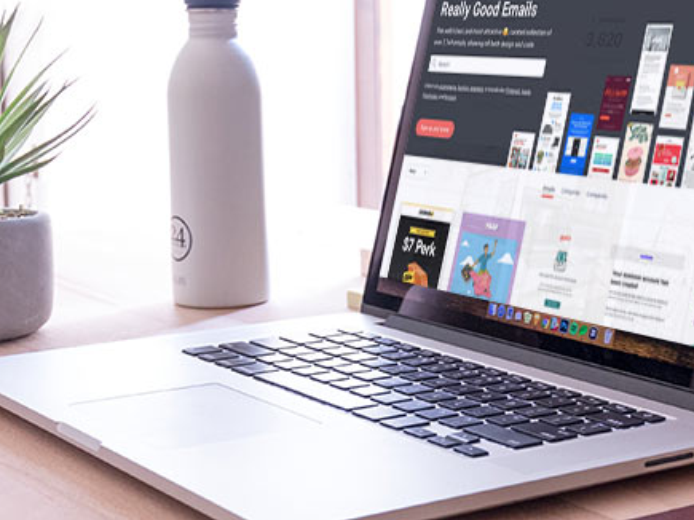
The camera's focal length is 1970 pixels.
(1) What's the z-distance of the laptop keyboard at <421, 393> from the camera? Use centimeters.
Solution: 100cm
(2) In this photo, does the water bottle lie less than 100cm from the point the shot was taken from? Write 1 for yes and 0 for no.
Solution: 0
(3) what depth is point <624, 335> at
Use centimeters.
Solution: 102cm
(4) What's the z-distance of point <581, 125> from the camera? Use centimeters.
Solution: 110cm
